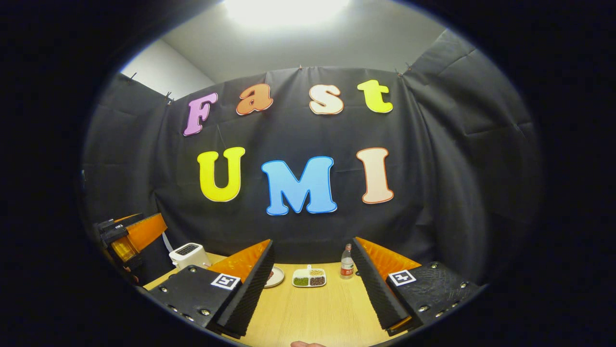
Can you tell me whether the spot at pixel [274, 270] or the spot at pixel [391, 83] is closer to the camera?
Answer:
the spot at pixel [274, 270]
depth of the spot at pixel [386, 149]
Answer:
about 74.9 centimeters
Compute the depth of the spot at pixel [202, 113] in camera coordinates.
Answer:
about 69.3 centimeters
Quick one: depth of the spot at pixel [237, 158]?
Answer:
about 71.6 centimeters
